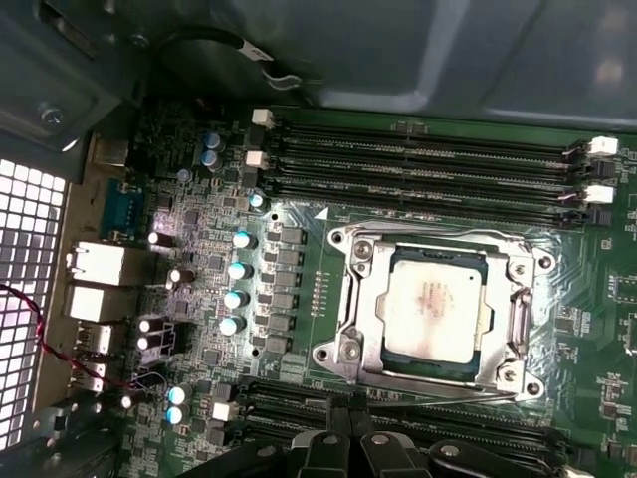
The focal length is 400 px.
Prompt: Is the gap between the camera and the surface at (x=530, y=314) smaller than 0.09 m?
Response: No.

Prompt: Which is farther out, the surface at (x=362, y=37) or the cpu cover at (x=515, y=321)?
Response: The cpu cover at (x=515, y=321).

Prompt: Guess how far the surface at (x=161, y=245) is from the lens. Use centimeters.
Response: 19.4 cm.

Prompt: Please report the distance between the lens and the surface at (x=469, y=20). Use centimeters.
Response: 12.1 cm.

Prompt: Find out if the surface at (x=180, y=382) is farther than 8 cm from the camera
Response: Yes.

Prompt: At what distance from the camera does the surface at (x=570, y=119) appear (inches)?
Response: 6.8 in.

